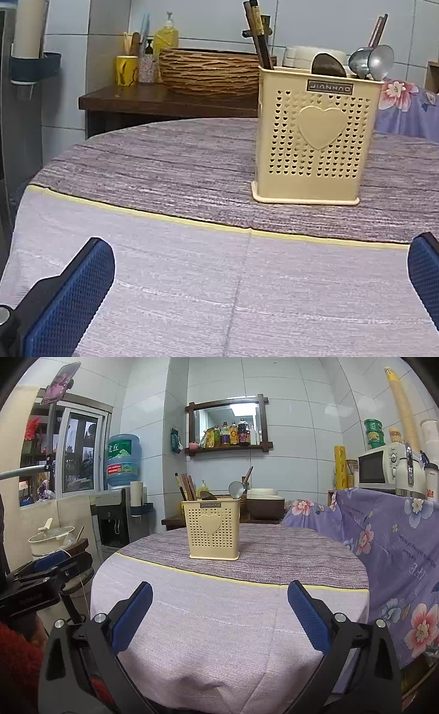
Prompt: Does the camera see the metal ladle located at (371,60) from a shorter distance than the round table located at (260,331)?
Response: nope

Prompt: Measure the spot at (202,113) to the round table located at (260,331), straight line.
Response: 32.1 in

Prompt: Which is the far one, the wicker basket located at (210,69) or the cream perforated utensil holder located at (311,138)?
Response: the wicker basket

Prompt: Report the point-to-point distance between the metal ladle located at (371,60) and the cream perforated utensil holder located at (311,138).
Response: 5.3 in

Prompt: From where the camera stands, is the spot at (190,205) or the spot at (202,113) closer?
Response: the spot at (190,205)

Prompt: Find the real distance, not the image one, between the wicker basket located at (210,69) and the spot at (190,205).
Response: 26.5 in

